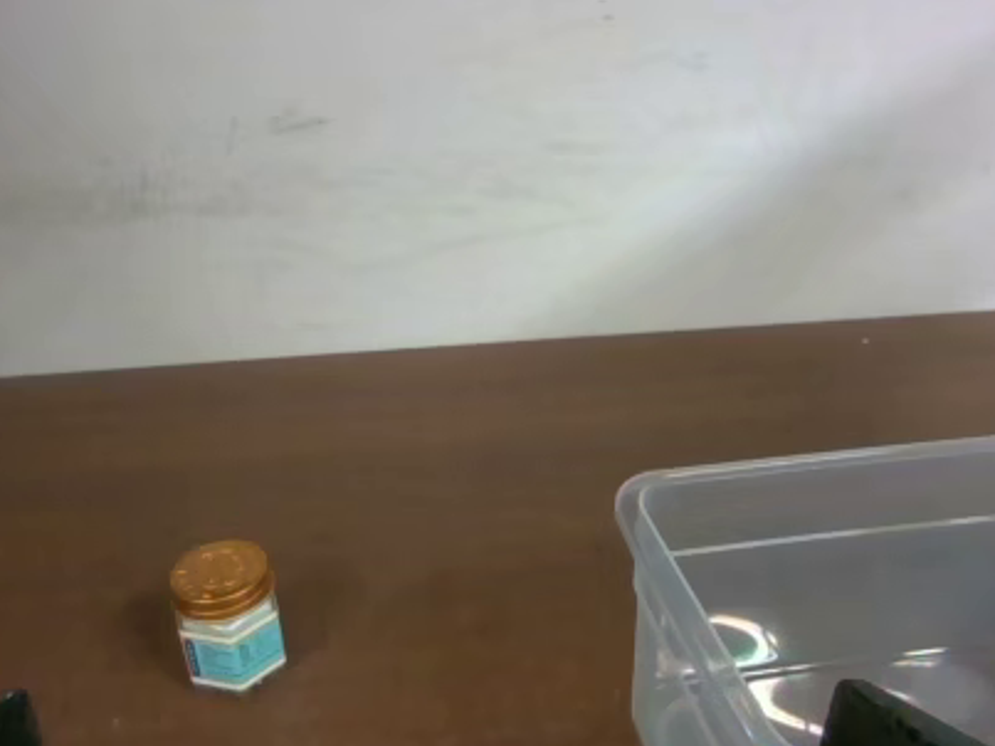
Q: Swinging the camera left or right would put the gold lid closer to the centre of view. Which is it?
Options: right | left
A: left
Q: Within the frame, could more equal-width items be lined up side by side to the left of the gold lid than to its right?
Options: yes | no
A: no
